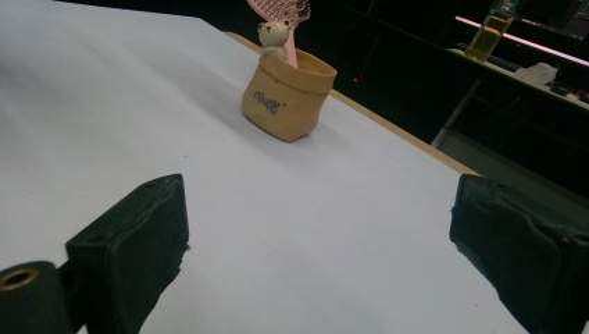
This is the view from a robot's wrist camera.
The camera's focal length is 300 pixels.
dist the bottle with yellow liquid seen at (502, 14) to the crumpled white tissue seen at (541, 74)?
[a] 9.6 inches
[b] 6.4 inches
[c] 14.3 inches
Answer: [a]
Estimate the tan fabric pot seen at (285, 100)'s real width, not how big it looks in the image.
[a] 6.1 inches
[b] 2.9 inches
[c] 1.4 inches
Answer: [b]
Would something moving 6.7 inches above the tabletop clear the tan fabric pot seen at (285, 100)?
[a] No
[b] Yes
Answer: [b]
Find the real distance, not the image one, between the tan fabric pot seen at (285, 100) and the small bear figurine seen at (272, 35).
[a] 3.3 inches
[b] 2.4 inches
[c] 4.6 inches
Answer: [b]
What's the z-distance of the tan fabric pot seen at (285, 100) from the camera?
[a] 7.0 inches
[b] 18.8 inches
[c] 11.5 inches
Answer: [c]
